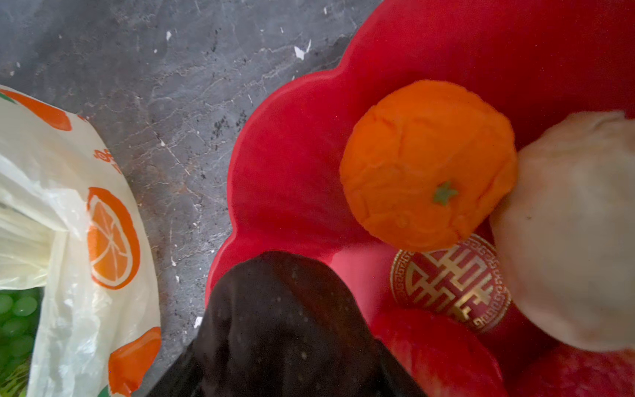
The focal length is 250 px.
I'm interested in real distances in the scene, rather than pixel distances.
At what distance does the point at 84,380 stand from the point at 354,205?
0.557ft

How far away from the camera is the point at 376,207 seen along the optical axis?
0.350 ft

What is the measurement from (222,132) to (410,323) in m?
0.17

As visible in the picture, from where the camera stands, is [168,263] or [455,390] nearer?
[455,390]

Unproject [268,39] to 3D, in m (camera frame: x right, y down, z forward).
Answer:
(-0.035, -0.102, 0.171)

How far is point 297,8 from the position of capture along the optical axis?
0.17 m

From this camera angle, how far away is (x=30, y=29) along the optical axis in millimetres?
226

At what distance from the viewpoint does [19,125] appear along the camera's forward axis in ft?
0.38

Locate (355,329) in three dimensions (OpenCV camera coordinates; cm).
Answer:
(1.1, 3.7, 7.5)

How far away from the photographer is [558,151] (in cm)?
10.1

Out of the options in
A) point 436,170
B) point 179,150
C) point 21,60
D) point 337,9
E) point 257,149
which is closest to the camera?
point 436,170

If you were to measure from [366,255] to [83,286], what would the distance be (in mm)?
163

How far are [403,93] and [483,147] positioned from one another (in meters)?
0.04

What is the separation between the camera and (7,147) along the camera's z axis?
0.342 ft

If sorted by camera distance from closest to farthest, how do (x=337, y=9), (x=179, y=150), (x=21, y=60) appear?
(x=337, y=9)
(x=179, y=150)
(x=21, y=60)

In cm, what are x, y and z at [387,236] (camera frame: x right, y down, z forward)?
(3.0, 1.6, 11.3)

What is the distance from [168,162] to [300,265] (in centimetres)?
17.2

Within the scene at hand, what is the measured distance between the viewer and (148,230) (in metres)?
0.20

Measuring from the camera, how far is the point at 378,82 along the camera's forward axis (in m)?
0.12

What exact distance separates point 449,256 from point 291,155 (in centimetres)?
10.5

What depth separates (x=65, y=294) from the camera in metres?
0.12

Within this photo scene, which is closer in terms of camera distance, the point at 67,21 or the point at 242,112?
the point at 242,112
